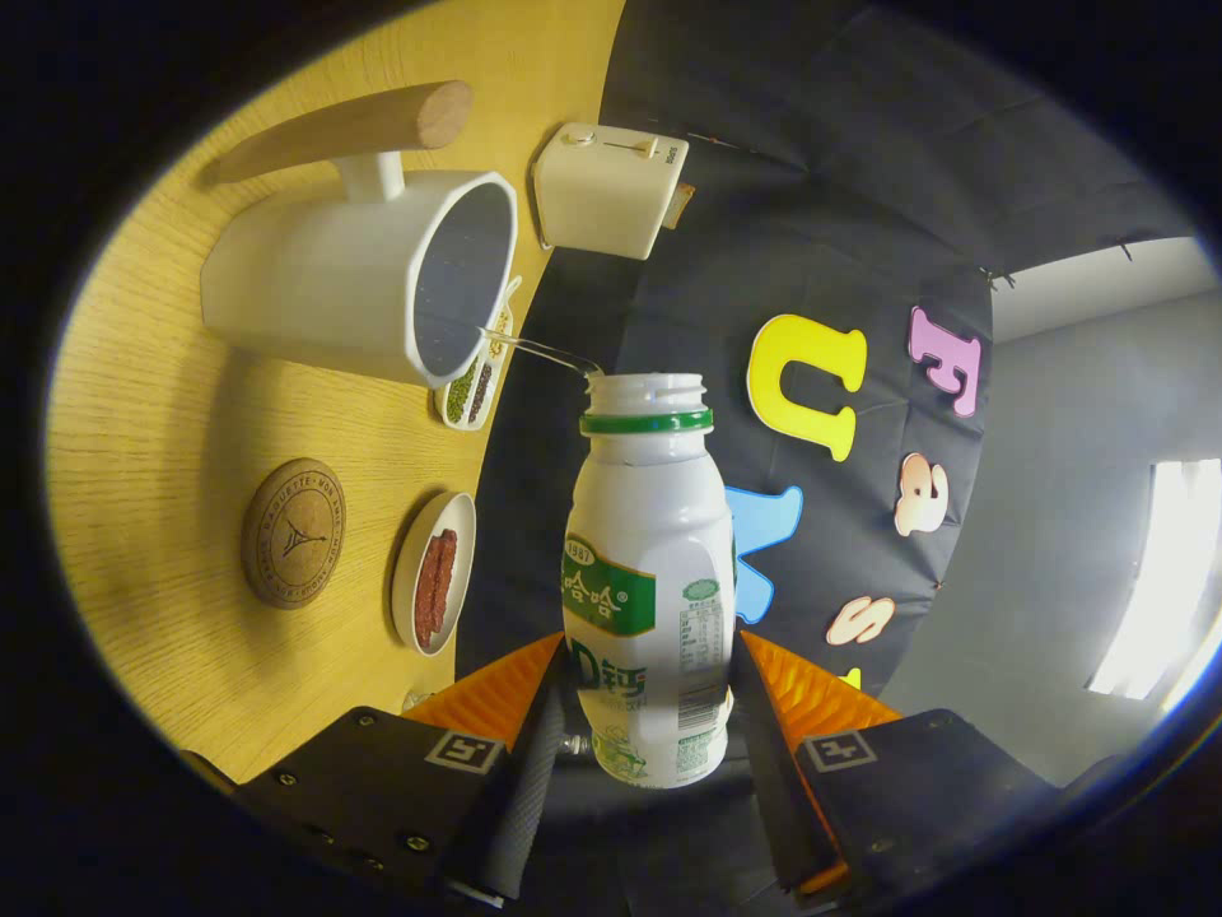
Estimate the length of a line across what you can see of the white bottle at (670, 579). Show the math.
Real size ≈ 4.8 cm
Endpoints: (561, 583), (732, 578)
Size in pixels = √((732 - 561)² + (583 - 578)²) = 171 px
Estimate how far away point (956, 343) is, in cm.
101.7
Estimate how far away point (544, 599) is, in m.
0.805
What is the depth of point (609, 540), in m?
0.103
